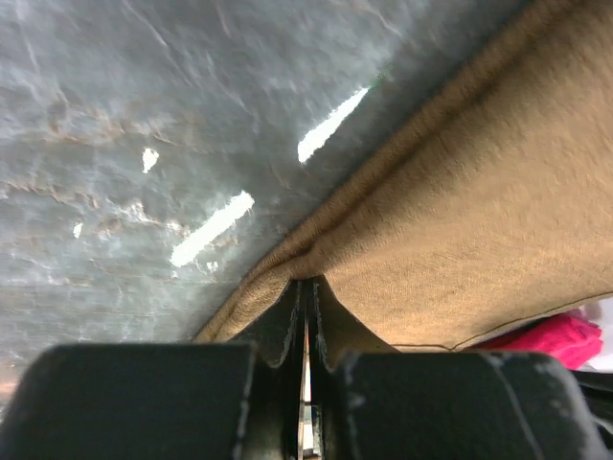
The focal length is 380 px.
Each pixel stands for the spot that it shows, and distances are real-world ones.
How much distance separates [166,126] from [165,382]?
68 mm

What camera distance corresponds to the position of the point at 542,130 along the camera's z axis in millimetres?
102

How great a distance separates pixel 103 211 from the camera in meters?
0.104

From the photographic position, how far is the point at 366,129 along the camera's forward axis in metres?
0.099

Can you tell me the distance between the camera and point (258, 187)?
0.109 metres

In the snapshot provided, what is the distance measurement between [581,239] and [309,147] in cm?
15.5

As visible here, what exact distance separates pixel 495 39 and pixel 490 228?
0.084m

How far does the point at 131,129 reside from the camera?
8.4 cm

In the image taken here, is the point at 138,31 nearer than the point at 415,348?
Yes

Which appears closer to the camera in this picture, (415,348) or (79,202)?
(79,202)

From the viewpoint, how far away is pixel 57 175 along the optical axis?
0.090 meters

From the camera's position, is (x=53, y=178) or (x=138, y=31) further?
(x=53, y=178)

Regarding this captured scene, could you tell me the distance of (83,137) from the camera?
3.26 inches

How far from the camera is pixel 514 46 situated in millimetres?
85

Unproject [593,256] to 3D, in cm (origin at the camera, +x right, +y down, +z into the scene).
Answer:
(15.4, 1.4, 20.4)

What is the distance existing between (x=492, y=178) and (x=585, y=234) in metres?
0.094

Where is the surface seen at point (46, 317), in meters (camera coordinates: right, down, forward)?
(-0.105, 0.034, 0.147)

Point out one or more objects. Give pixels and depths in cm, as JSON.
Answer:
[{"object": "napkin", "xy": [479, 219], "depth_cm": 14.0}]
